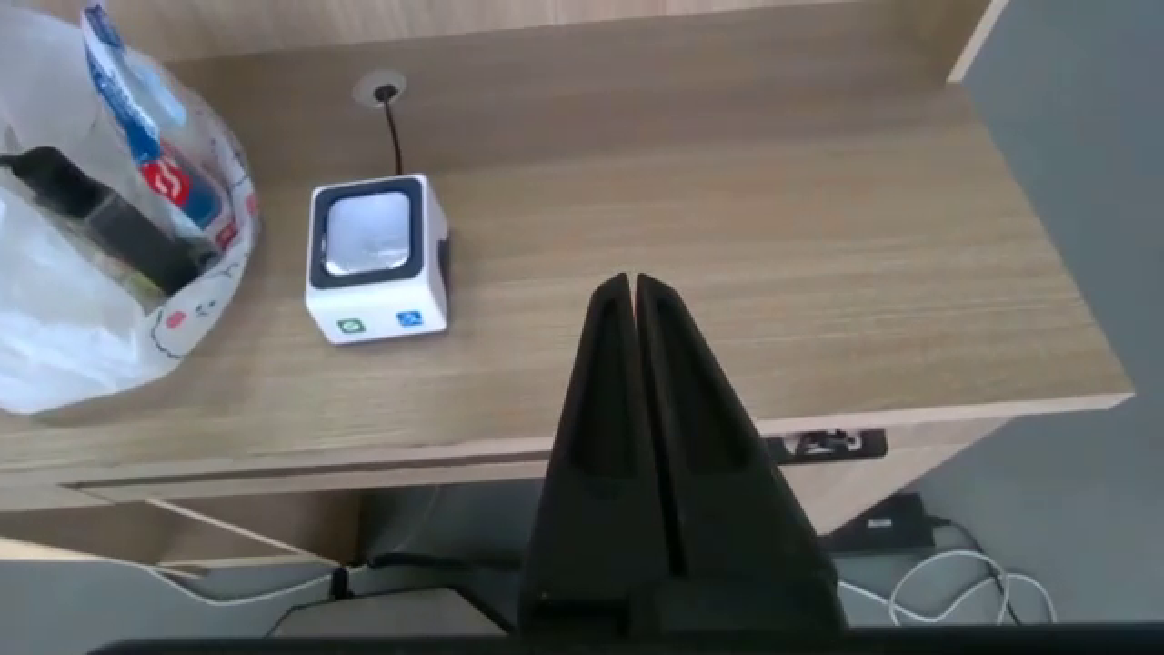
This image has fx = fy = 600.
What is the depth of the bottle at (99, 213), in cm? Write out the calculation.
Actual size ≈ 4.1 cm
Opposite edges: (84, 235), (115, 193)
Size in pixels = sqrt((115 - 84)^2 + (235 - 193)^2) = 52 px
Distance = focal length * actual size / size in pixels = 600 * 4.1 / 52 = 47.3 cm
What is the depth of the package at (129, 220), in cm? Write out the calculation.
Actual size ≈ 24.5 cm
Opposite edges: (129, 50), (129, 388)
Size in pixels = 388 - 50 = 338 px
Distance = focal length * actual size / size in pixels = 600 * 24.5 / 338 = 43.5 cm
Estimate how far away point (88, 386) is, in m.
0.441
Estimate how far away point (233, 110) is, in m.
0.590
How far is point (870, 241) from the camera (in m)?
0.490
